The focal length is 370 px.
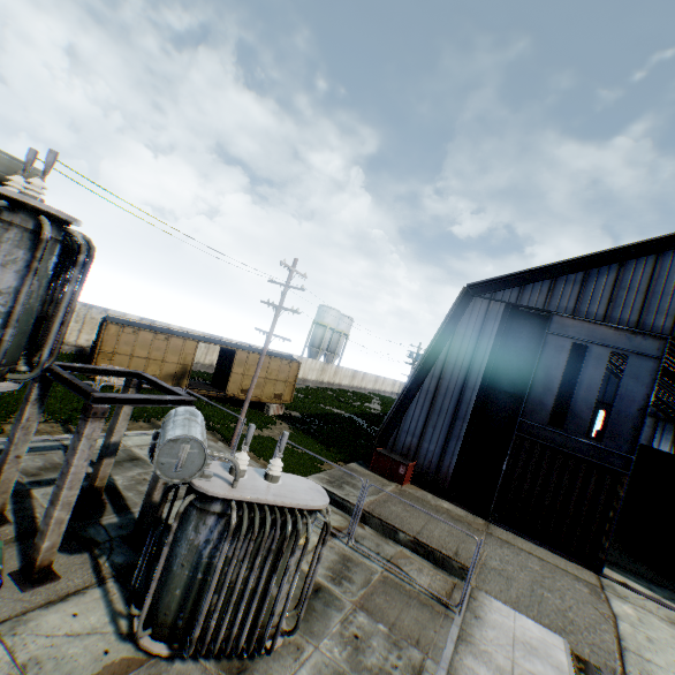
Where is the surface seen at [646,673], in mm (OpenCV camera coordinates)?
(8824, 9573, 10360)

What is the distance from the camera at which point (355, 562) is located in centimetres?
1125

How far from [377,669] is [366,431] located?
984 inches

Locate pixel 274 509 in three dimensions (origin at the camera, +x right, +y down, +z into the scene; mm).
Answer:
(-1147, 3196, 6876)

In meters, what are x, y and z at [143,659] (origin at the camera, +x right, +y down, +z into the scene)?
(-3.25, 5.42, 6.31)

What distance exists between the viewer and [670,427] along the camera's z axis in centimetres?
5038

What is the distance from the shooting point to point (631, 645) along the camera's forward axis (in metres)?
11.1

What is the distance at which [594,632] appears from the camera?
11.3 meters

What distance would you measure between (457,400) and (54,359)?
56.5 feet

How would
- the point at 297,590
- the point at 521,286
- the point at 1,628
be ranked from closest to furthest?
the point at 1,628
the point at 297,590
the point at 521,286

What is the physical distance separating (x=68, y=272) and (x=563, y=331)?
19108 millimetres

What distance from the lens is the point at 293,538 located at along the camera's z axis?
23.6 feet

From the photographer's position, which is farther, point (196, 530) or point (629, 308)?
point (629, 308)

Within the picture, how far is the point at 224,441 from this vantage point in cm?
1854

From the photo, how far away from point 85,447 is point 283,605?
475 cm

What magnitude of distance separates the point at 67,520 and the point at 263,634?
4.34m

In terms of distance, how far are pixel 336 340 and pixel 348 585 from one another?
59.7m

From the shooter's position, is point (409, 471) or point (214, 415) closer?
point (409, 471)

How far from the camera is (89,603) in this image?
278 inches

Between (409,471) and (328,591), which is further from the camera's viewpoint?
(409,471)

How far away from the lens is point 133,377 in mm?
10129

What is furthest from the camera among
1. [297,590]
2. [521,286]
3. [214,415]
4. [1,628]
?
[214,415]

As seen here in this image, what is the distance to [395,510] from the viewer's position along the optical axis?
15.0 meters
